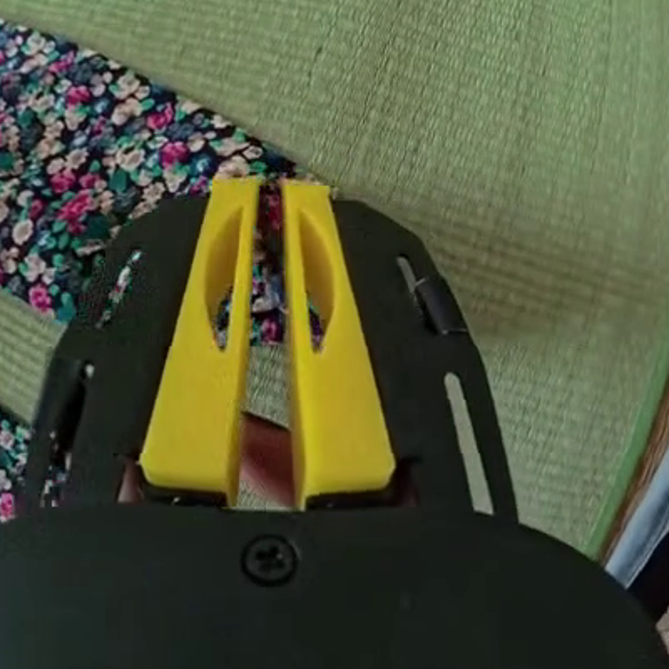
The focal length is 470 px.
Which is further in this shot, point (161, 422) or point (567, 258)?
point (567, 258)

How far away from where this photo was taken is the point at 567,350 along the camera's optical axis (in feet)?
0.681

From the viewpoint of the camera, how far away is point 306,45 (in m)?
0.188

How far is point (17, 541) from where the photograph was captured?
4.8 centimetres

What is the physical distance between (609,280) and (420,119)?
117mm

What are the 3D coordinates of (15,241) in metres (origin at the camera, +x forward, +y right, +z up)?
(0.186, -0.150, 0.036)

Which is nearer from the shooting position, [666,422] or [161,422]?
[161,422]

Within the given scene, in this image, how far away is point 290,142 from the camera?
0.633ft

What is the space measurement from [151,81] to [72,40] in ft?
0.187

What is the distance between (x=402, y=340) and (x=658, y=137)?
21.5 centimetres

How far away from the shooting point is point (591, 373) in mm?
209

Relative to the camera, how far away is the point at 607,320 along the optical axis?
0.207m

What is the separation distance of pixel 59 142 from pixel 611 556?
13.87 inches

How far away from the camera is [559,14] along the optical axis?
19.1cm

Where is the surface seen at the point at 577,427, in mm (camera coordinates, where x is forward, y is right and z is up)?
(212, 114, -48)

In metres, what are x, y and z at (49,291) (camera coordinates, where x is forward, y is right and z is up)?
(0.192, -0.130, 0.014)

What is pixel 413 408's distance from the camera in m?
0.076

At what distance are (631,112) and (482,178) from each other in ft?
0.307

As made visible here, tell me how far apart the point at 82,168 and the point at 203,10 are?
0.099 meters

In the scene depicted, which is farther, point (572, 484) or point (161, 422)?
point (572, 484)

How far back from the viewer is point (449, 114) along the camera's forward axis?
0.195 metres
